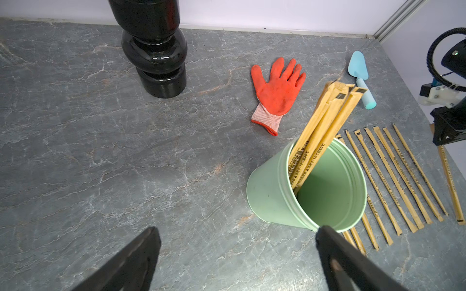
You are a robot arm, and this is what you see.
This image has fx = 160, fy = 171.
Does the mint-green cup fall short of being as far from the camera as the red glove?
[a] no
[b] yes
[b] yes
If y grows downward from the top of the photo, does the mint-green cup have a bigger y than the red glove?
[a] no
[b] yes
[b] yes
Would the mint-green cup be in the half of this photo touching the neighbouring image if the neighbour went on the left?
[a] no
[b] yes
[a] no
